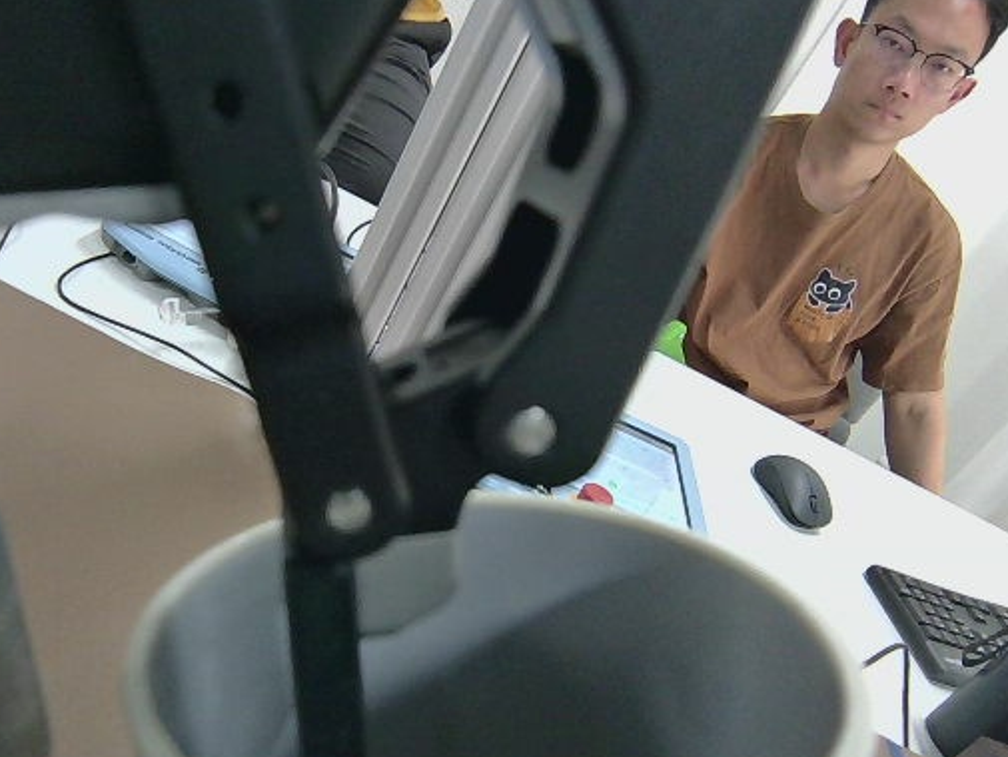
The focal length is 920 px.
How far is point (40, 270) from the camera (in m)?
0.80
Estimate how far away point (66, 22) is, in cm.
7.8
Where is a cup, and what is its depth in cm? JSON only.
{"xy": [603, 704], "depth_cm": 14.1}
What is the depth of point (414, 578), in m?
0.10
